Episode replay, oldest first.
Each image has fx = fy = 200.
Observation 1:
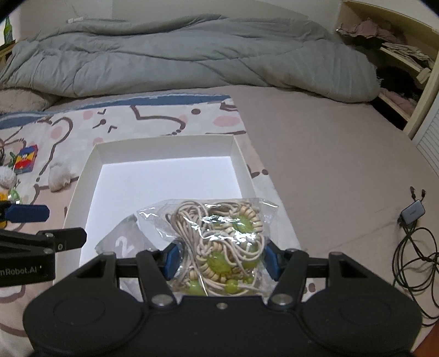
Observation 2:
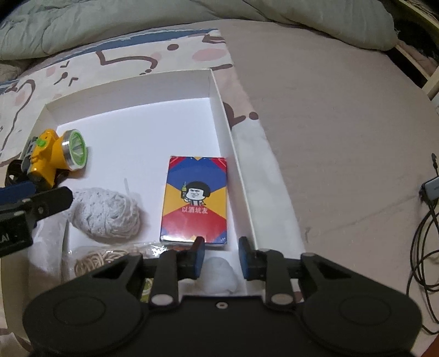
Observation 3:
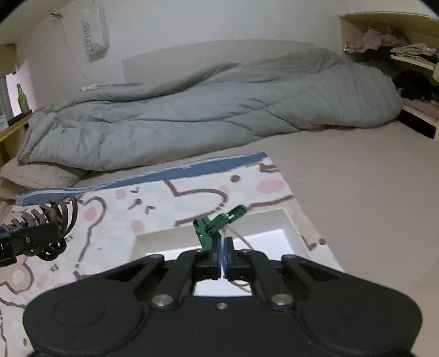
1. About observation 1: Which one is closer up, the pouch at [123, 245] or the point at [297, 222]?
the pouch at [123, 245]
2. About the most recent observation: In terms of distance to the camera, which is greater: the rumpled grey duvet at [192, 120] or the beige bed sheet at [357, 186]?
the rumpled grey duvet
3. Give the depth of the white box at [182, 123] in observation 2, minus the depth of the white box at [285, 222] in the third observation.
-87 millimeters
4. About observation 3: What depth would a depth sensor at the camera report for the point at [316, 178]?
~491 millimeters
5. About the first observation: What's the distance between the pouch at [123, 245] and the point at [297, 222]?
~280 millimeters
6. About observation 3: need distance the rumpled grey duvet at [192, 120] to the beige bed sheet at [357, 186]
~548 millimeters
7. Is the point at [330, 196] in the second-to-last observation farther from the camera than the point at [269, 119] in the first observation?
no
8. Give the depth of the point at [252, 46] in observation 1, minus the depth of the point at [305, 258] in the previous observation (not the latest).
552 millimeters
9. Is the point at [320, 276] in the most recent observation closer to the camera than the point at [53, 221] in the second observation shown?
yes
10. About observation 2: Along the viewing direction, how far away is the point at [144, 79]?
~235 millimeters
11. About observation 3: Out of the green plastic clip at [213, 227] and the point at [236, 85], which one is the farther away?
the point at [236, 85]
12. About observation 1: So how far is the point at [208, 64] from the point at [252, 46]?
~199 millimeters
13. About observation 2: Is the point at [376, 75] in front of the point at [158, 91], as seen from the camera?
no
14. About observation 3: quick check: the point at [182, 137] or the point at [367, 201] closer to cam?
the point at [367, 201]
